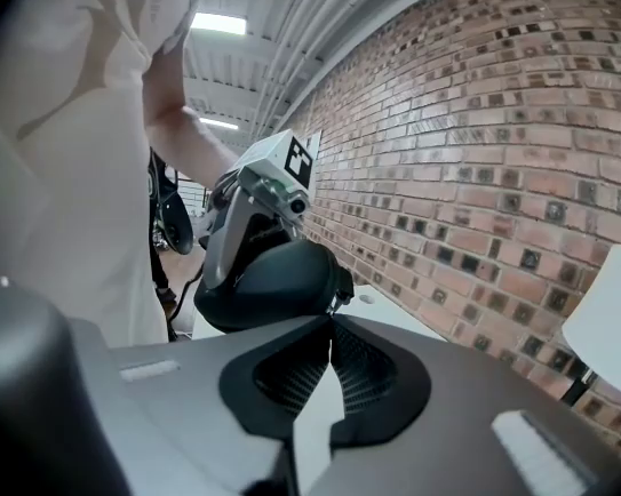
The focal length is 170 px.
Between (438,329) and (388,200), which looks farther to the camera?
(388,200)

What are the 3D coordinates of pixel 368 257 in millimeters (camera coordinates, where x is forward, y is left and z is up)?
(716, -249, -45)

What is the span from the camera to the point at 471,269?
34.2 cm

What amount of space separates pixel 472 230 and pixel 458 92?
47.1 cm

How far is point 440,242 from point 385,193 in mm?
305

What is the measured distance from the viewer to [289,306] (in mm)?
104

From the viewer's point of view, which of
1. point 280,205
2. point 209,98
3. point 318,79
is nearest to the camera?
point 280,205

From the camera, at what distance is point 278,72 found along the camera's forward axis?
5.297 ft

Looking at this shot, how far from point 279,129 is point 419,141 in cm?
360.2

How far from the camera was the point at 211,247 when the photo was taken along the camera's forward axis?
0.133 m

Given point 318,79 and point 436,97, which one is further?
point 318,79

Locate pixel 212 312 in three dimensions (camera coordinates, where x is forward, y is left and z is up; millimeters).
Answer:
(126, 77, -51)

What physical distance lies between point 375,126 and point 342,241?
61.5 centimetres

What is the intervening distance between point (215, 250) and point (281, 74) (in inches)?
107.34

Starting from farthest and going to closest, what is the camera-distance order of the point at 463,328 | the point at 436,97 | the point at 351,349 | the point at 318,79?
1. the point at 318,79
2. the point at 436,97
3. the point at 463,328
4. the point at 351,349

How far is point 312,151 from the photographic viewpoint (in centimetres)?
136.0

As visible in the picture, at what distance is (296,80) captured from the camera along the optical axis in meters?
2.098

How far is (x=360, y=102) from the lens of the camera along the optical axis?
0.779 m

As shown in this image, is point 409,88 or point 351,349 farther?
point 409,88

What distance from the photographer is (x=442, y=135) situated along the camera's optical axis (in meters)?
0.394

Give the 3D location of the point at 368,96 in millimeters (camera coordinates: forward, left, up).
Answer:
(718, -306, 843)

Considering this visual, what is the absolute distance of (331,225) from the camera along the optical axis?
1.019 m

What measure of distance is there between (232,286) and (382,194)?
68.1 cm
